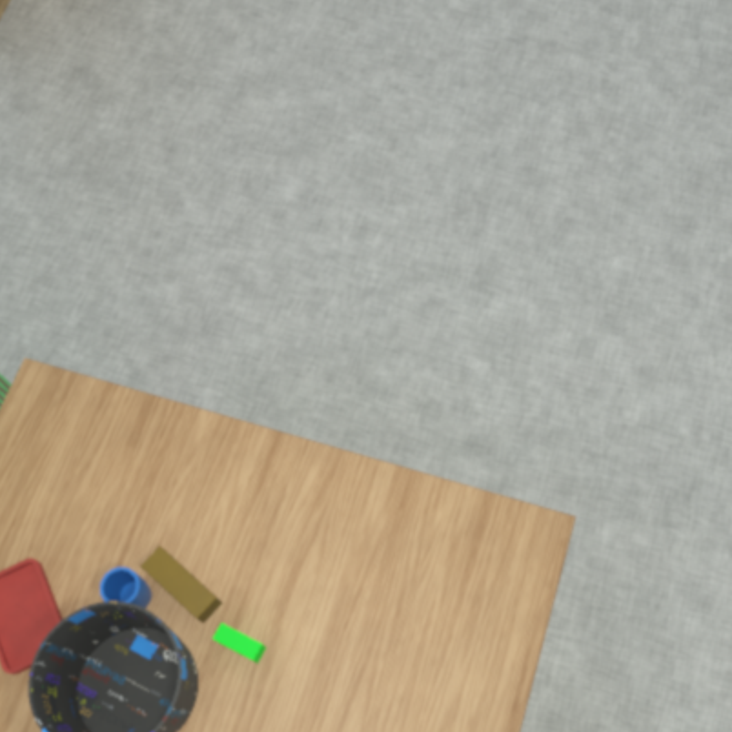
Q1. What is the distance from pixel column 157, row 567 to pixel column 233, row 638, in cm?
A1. 12.4cm.

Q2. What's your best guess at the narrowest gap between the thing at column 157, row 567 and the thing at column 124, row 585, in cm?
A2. 0.8cm.

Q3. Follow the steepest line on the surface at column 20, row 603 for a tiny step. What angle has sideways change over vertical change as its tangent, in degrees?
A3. 90°.

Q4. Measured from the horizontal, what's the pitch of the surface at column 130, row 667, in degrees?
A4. 0°.

